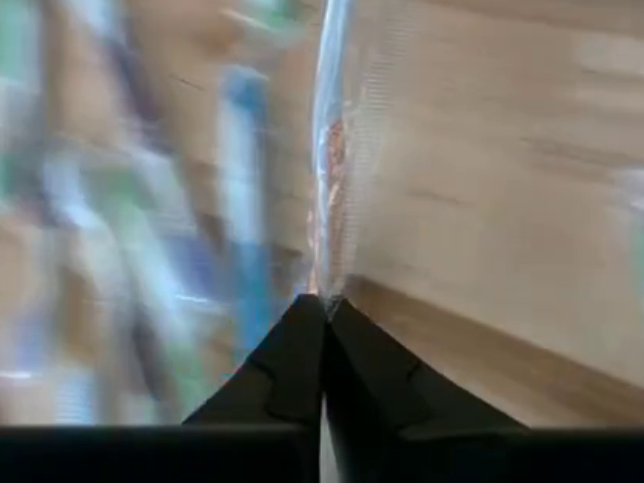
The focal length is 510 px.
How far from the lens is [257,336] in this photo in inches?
7.36

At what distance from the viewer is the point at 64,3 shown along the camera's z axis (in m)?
0.230

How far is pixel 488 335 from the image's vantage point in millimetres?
158

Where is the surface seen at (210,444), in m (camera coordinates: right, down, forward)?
(-0.008, 0.014, 0.034)

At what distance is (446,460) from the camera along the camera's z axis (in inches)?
1.92

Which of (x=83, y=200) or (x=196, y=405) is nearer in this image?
(x=196, y=405)

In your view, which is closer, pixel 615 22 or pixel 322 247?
pixel 615 22

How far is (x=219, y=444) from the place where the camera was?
0.034m

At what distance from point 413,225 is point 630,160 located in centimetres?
6.2

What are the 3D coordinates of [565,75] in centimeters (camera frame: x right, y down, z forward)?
(7.0, -4.8, 15.0)

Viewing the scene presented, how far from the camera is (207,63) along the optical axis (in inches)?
7.79

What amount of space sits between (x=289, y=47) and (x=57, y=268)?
149mm

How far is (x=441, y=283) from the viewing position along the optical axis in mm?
163

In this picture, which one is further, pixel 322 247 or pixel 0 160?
pixel 0 160

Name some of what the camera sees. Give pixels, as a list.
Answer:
- clear-wrapped toothbrush (322, 286)

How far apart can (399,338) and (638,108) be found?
95 millimetres

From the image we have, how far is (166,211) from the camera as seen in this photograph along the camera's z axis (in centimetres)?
20.3

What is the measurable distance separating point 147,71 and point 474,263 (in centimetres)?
15.3
